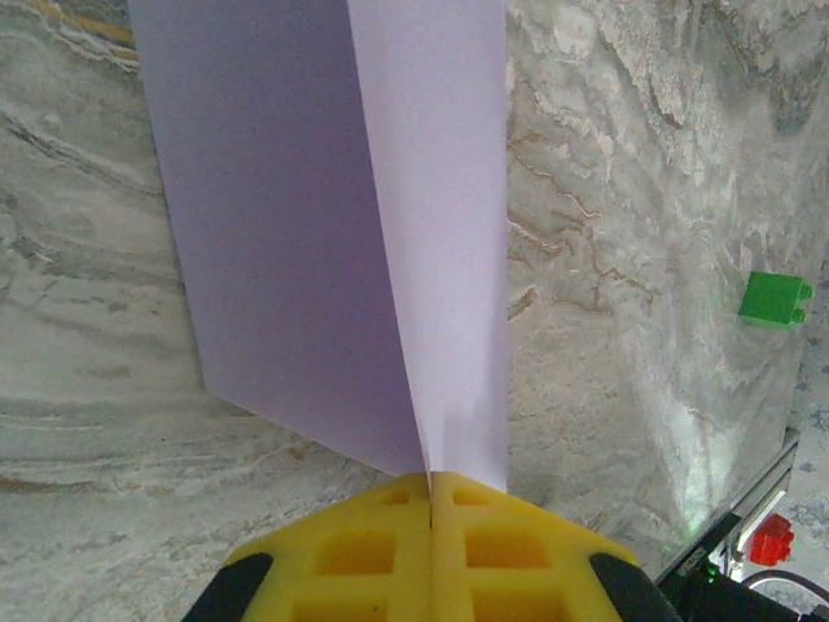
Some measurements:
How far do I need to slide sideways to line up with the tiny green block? right by 22.4 cm
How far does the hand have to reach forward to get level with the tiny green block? approx. 23.1 cm
